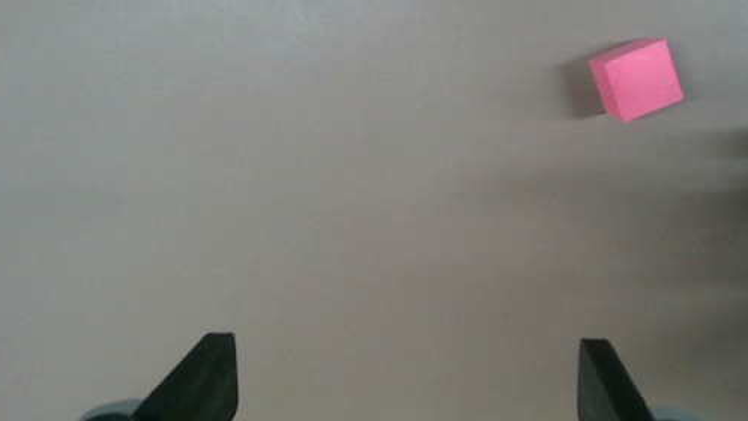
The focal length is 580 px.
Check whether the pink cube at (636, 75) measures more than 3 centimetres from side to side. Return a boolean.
True
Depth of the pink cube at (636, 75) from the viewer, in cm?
53.4
